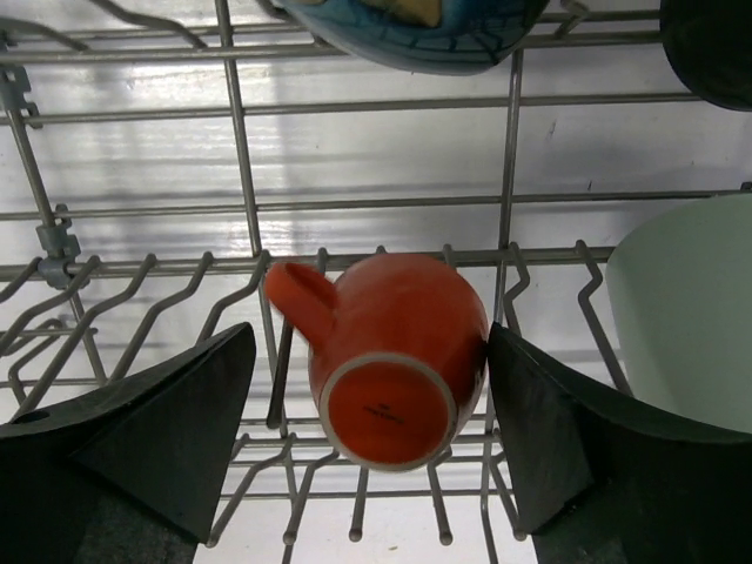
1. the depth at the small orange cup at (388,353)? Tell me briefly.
4.5 inches.
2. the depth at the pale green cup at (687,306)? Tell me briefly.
6.0 inches.
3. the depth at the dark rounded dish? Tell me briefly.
5.5 inches.
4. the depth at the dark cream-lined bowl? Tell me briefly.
4.1 inches.
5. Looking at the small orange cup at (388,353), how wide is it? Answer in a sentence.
I'd estimate 2.3 inches.
